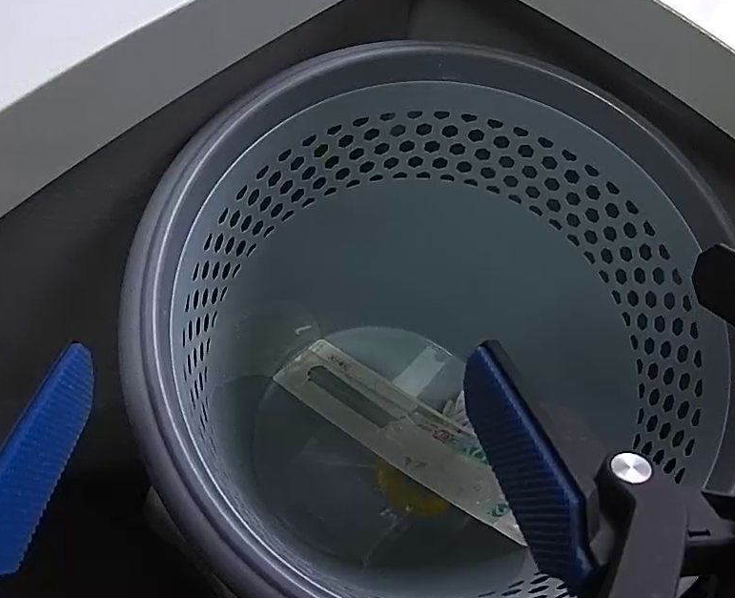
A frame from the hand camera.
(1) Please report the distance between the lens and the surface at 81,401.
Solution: 0.105 meters
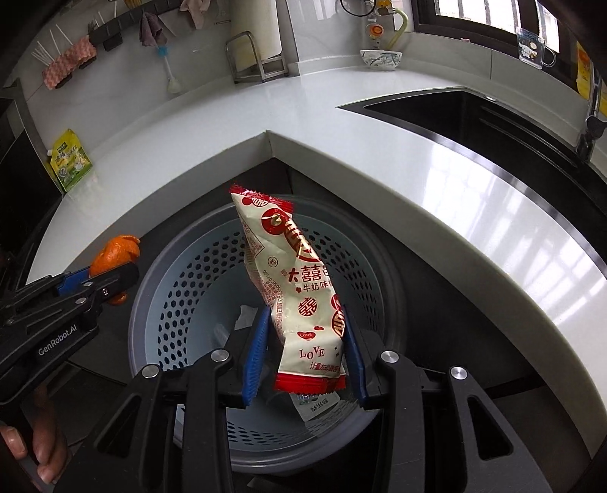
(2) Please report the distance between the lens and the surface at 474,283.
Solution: 0.108 meters
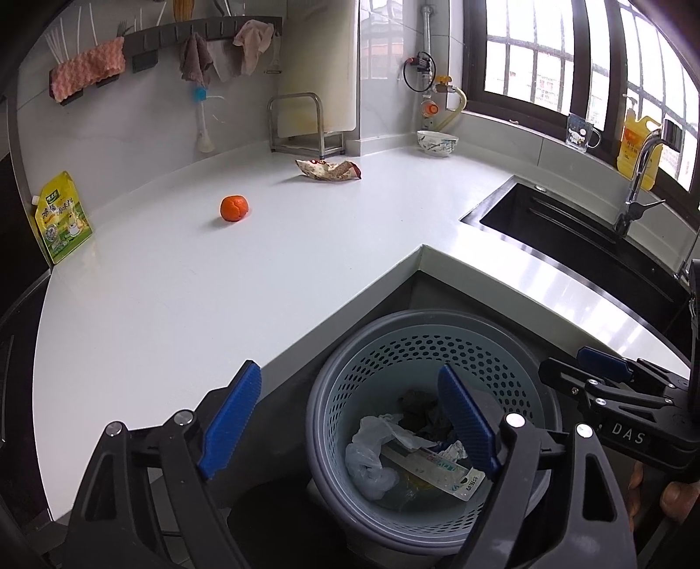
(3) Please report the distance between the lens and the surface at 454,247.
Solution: 0.291 meters
